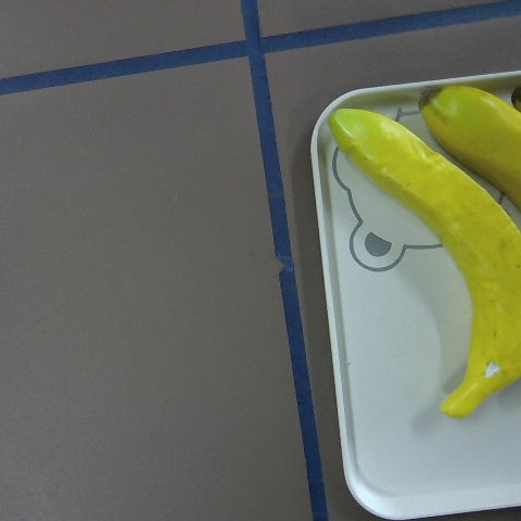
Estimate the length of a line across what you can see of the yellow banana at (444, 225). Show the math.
Physical size ≈ 16.2 cm
Opposite edges: (406, 129), (507, 384)
Apparent size = √((507 - 406)² + (384 - 129)²) = 274 px
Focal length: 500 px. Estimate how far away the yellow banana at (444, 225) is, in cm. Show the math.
Depth = focal length · physical size / apparent size = 500 · 16.2 / 274 = 29.6 cm
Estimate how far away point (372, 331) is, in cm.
31.8
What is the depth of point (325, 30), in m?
0.311
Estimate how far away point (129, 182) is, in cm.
31.8
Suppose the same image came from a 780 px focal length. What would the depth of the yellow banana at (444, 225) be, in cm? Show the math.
Depth = focal length · physical size / apparent size = 780 · 16.2 / 274 = 46.1 cm
